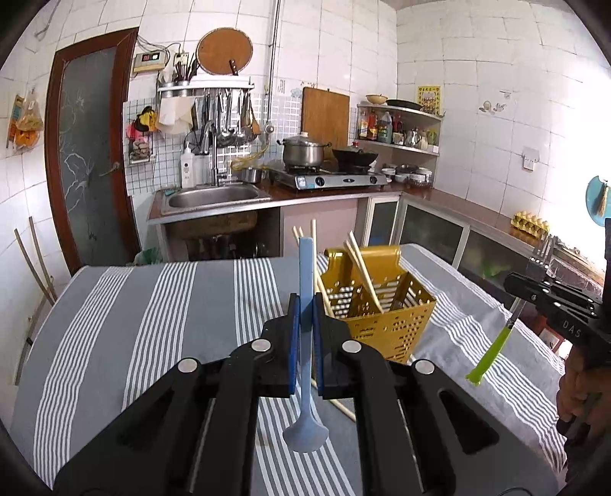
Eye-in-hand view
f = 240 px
Operator: How far does pixel (222, 366) sit from pixel (216, 119)?
a. 791 millimeters
b. 1459 millimeters
Robot: b
Operator: How far does pixel (224, 81) sit from pixel (321, 318)?
a. 1533 millimeters
b. 1036 millimeters
Robot: a
Operator: How far does pixel (112, 156) sit from pixel (399, 305)?
a. 2600 millimeters
b. 990 millimeters
c. 611 millimeters
d. 1604 millimeters
Robot: d
